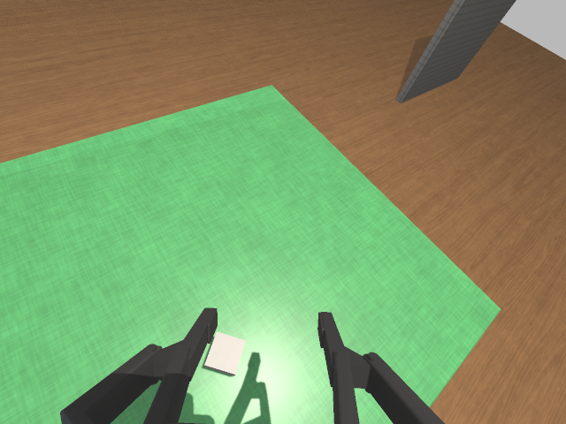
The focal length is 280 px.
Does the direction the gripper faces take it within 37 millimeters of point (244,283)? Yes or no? no
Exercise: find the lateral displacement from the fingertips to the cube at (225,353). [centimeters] left: 5.4 centimeters
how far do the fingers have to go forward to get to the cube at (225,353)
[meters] 0.102 meters
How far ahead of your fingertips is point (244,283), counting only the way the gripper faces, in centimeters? 19.0 centimeters
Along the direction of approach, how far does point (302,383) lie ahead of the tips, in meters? 0.121 meters
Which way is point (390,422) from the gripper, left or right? right
